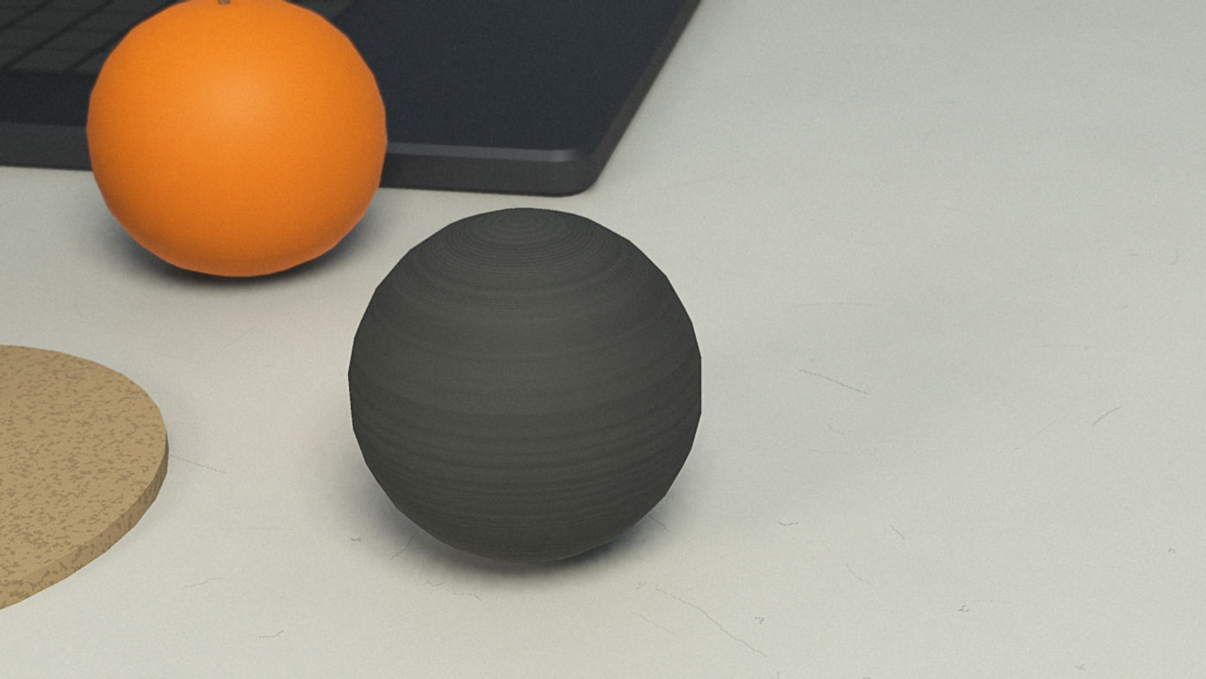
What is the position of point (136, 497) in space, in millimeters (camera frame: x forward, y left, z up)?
(322, 80, -27)

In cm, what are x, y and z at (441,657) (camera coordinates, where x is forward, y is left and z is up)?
(28.5, 2.4, -4.8)

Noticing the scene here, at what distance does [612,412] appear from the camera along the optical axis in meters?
0.279

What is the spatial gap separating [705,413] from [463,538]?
7.8 centimetres

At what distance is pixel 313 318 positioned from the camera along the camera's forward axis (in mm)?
396

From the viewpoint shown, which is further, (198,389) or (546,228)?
(198,389)

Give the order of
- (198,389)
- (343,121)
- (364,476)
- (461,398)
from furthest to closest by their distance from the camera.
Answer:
(343,121), (198,389), (364,476), (461,398)

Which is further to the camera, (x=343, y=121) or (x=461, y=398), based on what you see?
(x=343, y=121)

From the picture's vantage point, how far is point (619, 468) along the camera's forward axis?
283mm

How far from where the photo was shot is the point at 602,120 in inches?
18.54

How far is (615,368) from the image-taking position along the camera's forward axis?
27.9 cm

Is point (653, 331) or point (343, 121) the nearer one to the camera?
point (653, 331)

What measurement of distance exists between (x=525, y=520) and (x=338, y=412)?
0.279 feet

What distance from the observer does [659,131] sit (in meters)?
0.498

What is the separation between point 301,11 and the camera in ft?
1.326

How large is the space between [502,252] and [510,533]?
4.3 centimetres

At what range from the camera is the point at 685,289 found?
1.332 ft

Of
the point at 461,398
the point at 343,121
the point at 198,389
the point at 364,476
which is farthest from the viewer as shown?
the point at 343,121

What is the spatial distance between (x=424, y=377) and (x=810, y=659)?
0.234 ft

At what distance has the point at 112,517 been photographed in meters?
0.316

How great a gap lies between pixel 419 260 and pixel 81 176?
0.705 ft

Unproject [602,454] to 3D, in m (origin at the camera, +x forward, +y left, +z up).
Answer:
(0.280, 0.000, -0.017)

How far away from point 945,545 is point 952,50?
27.8 cm
